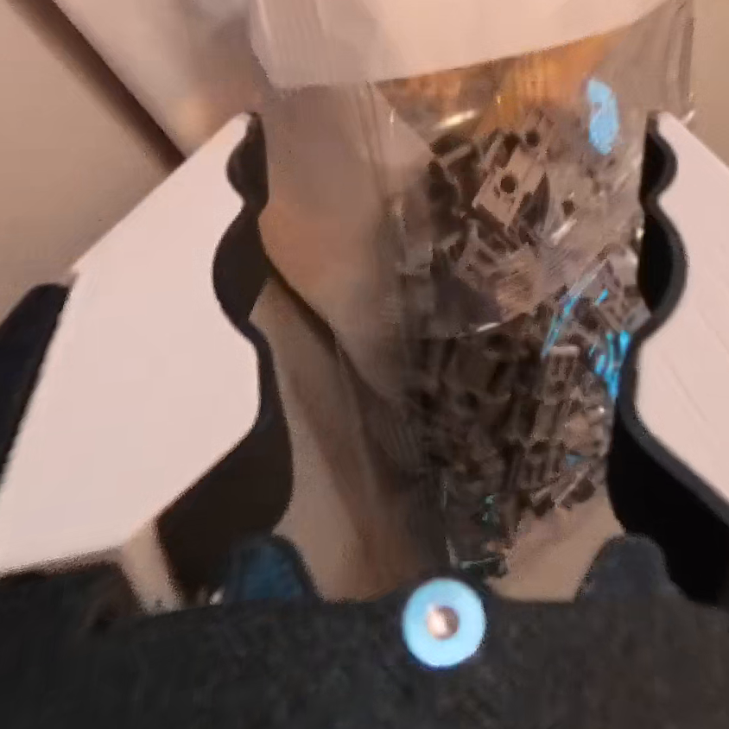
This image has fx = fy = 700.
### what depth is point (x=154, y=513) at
7.2 cm

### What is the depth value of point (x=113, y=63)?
14.5 cm

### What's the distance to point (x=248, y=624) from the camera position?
6.1 cm

